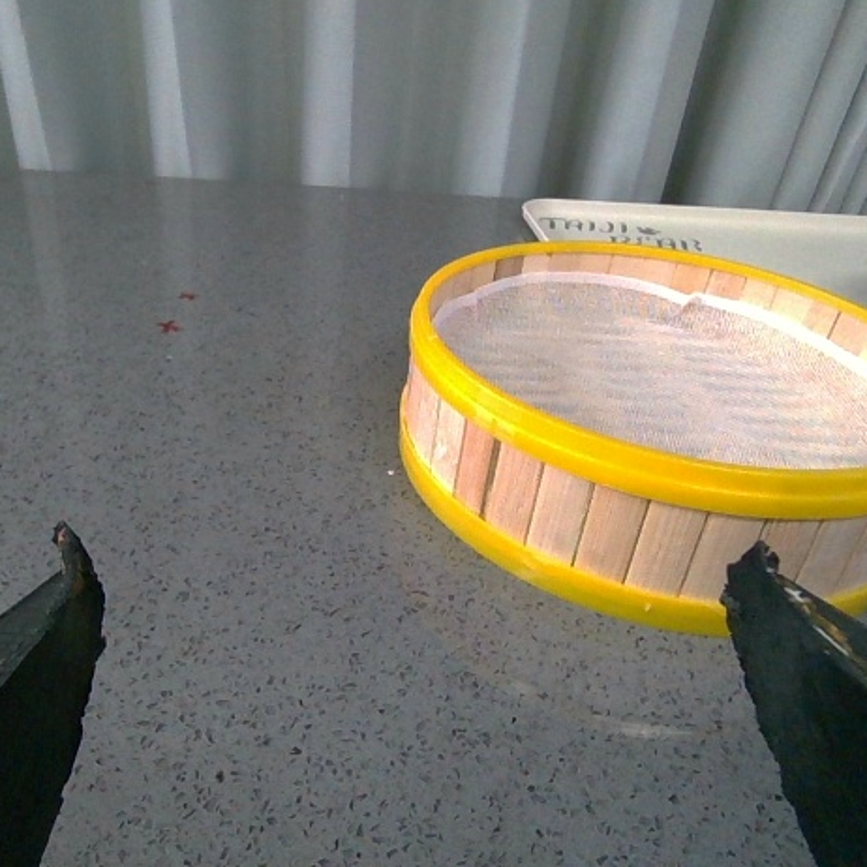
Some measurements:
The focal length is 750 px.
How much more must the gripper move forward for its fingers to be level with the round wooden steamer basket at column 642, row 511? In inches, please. 4.6 in.
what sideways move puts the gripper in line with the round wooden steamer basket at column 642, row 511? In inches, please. Right: 3.5 in.
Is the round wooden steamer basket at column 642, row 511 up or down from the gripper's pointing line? Down.
